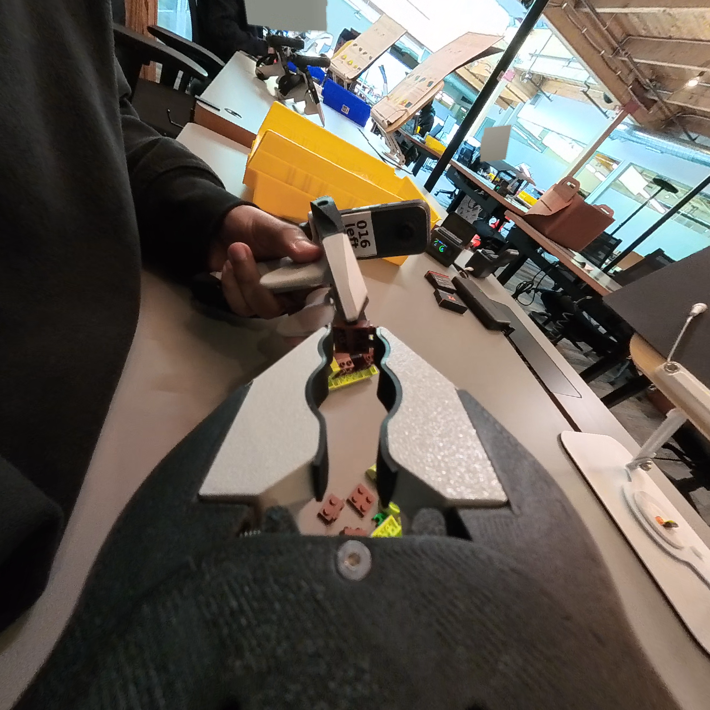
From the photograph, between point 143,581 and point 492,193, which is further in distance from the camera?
point 492,193

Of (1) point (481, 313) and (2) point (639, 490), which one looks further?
(1) point (481, 313)

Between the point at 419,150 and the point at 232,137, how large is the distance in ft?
14.163

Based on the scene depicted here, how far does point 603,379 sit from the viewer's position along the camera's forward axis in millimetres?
2804

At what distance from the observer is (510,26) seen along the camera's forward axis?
14.493ft

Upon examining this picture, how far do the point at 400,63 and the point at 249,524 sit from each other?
6.062m

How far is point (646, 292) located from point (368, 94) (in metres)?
4.777

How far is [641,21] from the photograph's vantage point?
443.5 cm

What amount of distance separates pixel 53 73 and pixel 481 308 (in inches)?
21.48

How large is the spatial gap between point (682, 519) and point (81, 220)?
0.675 m

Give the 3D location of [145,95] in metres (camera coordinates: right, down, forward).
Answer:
(-0.593, -0.734, 0.841)

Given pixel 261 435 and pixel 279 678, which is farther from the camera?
pixel 261 435

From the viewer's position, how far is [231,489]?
0.065 meters

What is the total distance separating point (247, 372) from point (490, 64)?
21.875 ft

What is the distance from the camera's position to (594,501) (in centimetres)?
33.3

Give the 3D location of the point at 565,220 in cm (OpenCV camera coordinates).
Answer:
(136.2, -87.2, 192.7)

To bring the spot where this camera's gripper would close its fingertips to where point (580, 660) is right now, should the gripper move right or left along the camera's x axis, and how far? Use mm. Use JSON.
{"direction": "right", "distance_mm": 30}

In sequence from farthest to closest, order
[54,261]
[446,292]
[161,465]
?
[446,292] → [54,261] → [161,465]

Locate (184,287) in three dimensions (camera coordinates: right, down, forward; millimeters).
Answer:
(-157, -62, 275)

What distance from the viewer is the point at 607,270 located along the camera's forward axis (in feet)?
8.807

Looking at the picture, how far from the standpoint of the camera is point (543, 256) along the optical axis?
1955mm

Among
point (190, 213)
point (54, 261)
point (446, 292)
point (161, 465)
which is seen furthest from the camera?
point (446, 292)

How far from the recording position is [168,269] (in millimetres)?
284

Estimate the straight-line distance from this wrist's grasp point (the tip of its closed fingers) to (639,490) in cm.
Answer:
46.3

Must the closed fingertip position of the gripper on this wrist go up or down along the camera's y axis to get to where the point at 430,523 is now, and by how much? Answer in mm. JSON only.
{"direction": "down", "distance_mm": 47}

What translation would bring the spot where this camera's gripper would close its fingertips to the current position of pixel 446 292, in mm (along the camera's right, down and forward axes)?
(166, -98, 385)

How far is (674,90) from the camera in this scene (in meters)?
4.850
